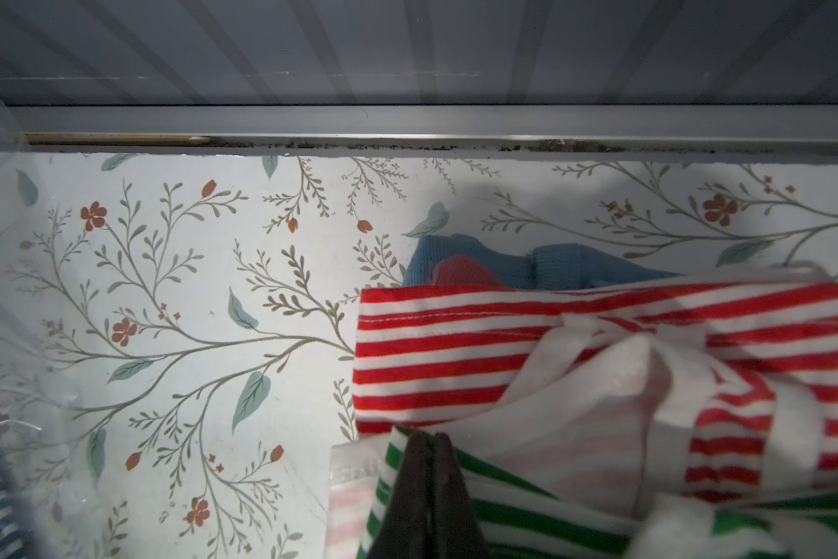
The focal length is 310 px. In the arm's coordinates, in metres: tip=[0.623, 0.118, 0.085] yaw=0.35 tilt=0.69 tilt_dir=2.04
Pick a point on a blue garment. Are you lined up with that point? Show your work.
Blue garment: at (560, 266)
Going straight down, the gripper lands at: (447, 411)
Offset right in the image ≈ 0.053 m
Offset up in the image ≈ 0.065 m
Image right, in the arm's axes = (cos(yaw), sin(yaw)) = (cos(0.35), sin(0.35)) = (0.939, 0.343)
Image up, in the arm's axes = (-sin(yaw), cos(yaw)) = (-0.343, 0.939)
Move = offset right * image right + offset up * image up = 0.053 * (0.939, 0.343) + 0.065 * (-0.343, 0.939) = (0.027, 0.079) m
New position = tip + move = (0.623, 0.118) + (0.027, 0.079) = (0.650, 0.197) m
Length of the move = sqrt(0.027^2 + 0.079^2) = 0.083 m
Lined up (within 0.02 m)? 0.083 >= 0.02, so no
